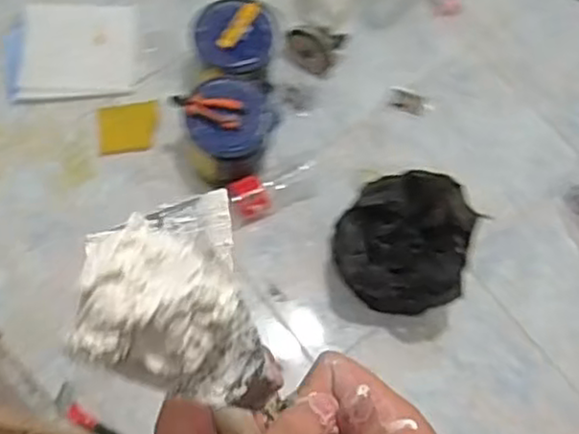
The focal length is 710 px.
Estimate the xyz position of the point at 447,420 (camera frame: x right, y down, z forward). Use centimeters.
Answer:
(32.1, 41.4, 147.5)

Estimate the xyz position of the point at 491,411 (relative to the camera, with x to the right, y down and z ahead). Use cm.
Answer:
(39.9, 38.6, 144.0)

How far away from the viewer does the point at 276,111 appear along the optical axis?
160.9cm

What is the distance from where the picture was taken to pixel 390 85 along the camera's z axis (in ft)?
5.498

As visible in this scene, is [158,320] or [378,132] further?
[378,132]

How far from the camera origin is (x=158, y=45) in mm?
1684

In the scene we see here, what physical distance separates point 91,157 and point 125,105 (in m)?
0.140

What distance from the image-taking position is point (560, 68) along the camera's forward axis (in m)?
1.757

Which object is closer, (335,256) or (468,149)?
(335,256)

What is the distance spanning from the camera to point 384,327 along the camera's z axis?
1.488 meters

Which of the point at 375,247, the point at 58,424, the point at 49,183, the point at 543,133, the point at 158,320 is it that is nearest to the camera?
the point at 158,320

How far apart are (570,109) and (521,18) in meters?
0.254

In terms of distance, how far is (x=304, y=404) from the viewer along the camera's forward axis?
332 millimetres

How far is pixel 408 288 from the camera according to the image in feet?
4.566

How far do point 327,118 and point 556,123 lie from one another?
548mm

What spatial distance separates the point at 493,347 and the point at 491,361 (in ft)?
0.098

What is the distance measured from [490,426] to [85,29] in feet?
4.099

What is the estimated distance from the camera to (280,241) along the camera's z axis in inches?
60.14

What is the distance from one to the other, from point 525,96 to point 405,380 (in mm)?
747

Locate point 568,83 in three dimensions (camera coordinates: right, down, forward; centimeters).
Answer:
(66.8, -31.9, 174.9)

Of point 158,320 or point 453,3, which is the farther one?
point 453,3

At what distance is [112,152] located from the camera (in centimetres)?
158.8

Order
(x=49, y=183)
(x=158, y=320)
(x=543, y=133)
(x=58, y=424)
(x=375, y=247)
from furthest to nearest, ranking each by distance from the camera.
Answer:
(x=543, y=133), (x=49, y=183), (x=375, y=247), (x=58, y=424), (x=158, y=320)
